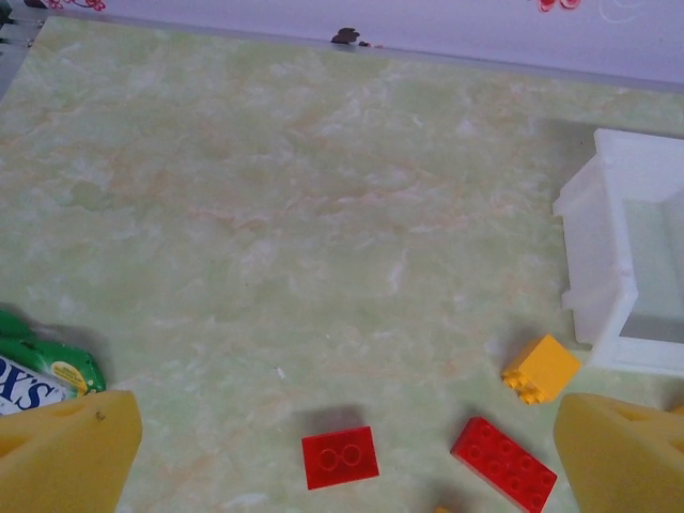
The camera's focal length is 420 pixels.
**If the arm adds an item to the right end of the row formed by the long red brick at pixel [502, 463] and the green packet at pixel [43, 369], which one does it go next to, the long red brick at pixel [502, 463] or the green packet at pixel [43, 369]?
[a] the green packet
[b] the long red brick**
[b]

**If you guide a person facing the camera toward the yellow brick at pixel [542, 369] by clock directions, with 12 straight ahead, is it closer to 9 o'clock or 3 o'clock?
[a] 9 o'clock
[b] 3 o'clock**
[a]

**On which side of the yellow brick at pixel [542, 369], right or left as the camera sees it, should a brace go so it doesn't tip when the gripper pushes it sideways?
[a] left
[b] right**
[b]

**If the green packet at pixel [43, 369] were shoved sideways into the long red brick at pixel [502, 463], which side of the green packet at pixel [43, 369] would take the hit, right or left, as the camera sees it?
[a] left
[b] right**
[b]

